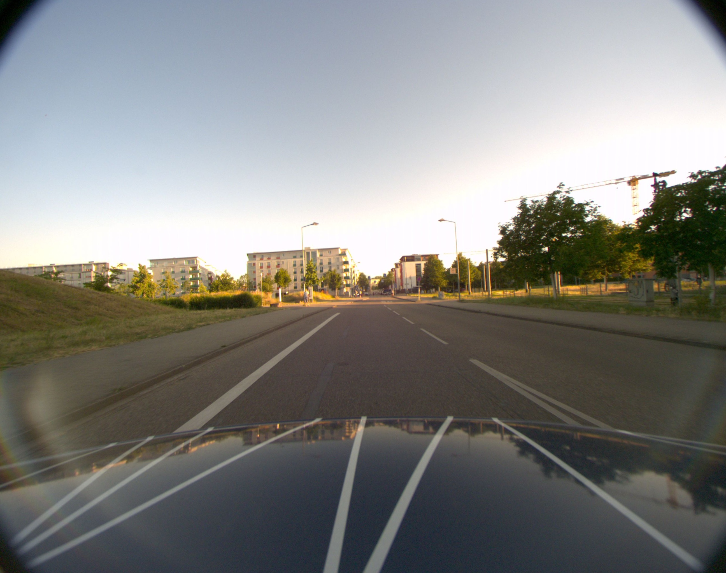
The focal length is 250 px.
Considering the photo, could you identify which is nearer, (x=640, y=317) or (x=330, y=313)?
(x=640, y=317)

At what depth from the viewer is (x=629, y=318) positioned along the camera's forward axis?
1046 cm

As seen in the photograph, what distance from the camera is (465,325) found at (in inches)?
449

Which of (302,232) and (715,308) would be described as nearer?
(715,308)

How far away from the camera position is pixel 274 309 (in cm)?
2225

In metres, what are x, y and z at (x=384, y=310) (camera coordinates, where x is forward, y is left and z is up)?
(20.87, -1.67, -1.72)

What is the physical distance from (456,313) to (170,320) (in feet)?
57.3

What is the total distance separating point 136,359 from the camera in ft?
20.4

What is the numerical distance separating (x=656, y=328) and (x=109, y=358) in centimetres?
1626

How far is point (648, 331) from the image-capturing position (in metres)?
8.12

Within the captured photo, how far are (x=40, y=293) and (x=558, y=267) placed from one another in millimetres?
29793

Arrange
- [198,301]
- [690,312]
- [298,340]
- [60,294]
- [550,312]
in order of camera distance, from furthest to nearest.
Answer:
[198,301] > [60,294] > [550,312] > [690,312] > [298,340]

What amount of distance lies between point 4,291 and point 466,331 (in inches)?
881

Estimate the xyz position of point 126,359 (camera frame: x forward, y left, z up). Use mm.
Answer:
(6346, 5918, -1734)

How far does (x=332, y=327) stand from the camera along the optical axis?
459 inches

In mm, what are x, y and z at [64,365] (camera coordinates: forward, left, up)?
(5899, 6943, -1762)

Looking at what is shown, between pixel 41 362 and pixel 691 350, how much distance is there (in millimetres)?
15731

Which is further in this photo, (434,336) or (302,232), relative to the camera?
(302,232)

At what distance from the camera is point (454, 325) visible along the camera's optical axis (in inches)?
456

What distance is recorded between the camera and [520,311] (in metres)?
15.3

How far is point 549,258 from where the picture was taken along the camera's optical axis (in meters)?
17.2

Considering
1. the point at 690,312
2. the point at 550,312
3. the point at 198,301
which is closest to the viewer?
the point at 690,312

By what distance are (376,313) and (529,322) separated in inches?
370
